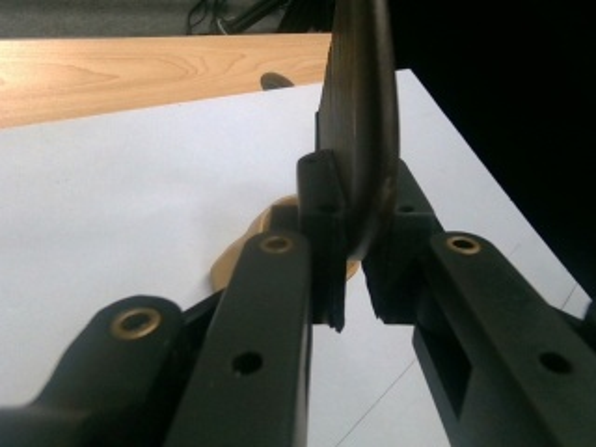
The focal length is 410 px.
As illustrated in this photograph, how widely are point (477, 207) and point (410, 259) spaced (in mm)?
476

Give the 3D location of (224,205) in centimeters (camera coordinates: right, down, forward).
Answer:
(-5.9, -1.4, 33.1)

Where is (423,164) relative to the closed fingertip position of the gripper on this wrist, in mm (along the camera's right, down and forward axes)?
(147, -69, 391)

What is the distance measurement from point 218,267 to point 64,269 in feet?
0.302

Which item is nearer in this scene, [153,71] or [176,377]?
[176,377]

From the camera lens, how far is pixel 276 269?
0.075m

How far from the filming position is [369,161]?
0.253 feet

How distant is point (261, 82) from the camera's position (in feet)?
1.517

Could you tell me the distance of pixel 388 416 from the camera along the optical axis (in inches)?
12.05

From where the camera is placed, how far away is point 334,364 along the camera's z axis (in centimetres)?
30.7

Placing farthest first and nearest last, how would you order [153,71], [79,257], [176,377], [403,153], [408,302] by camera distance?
[403,153]
[153,71]
[79,257]
[408,302]
[176,377]

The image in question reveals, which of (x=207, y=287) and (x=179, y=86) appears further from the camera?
(x=179, y=86)

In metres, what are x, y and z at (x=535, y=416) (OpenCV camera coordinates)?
(0.028, 0.023, 0.046)

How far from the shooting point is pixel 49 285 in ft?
0.806

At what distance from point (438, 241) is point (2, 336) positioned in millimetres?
241

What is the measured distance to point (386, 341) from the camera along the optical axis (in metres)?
0.340

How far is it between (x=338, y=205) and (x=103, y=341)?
0.053 metres

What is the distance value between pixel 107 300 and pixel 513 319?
9.84 inches

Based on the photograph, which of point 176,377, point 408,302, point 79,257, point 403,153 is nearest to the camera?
point 176,377

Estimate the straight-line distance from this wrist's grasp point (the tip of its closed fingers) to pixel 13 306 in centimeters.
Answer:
21.6

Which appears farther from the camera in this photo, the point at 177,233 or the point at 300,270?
the point at 177,233

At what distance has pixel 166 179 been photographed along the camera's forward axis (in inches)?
12.52

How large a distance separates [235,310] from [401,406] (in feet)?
0.977

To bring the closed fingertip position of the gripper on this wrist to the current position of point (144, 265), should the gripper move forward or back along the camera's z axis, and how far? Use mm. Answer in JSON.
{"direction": "forward", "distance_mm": 171}

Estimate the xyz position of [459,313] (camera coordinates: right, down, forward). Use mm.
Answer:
(27, 15, 67)

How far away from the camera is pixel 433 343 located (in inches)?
3.20

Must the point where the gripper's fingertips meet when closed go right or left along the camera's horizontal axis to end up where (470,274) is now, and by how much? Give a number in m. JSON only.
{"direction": "right", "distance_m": 0.020}
